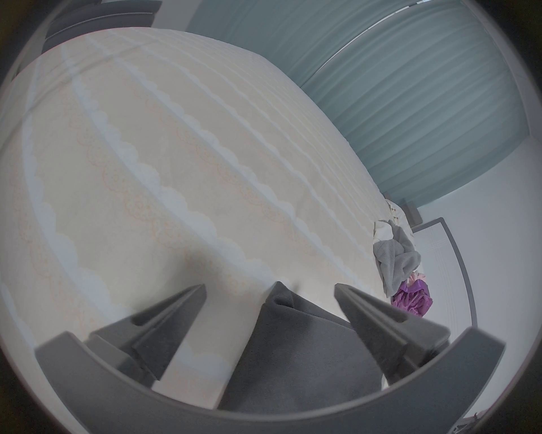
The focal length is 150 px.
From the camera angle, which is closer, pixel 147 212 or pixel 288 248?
pixel 147 212

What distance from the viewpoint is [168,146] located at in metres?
0.103

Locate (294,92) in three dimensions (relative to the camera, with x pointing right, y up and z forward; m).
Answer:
(0.113, 0.580, 0.549)

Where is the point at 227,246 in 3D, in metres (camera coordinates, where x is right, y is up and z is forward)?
(-0.032, -0.022, 0.106)

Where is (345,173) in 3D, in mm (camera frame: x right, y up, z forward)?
(239, 140, 420)

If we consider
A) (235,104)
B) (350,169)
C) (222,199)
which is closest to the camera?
(222,199)

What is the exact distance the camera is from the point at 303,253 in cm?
15.4

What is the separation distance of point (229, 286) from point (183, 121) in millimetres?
163

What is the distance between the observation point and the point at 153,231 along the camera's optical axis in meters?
0.078

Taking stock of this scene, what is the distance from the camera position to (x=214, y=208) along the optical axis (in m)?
0.111

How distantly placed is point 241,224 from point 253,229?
0.012 meters

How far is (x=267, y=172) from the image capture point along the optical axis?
17.0cm

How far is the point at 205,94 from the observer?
0.157 meters

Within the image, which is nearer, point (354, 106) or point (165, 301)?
point (165, 301)

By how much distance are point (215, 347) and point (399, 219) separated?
4.253 feet

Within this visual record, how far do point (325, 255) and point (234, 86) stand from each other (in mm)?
333

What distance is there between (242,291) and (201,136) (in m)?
0.148

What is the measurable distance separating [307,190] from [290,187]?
0.037 m

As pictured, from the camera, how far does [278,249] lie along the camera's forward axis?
13.5 centimetres

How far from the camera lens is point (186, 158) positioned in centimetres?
11.1

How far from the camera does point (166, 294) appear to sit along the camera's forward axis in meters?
0.070

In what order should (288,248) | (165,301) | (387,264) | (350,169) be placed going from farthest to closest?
(350,169)
(387,264)
(288,248)
(165,301)

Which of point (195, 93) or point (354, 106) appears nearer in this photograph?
point (195, 93)
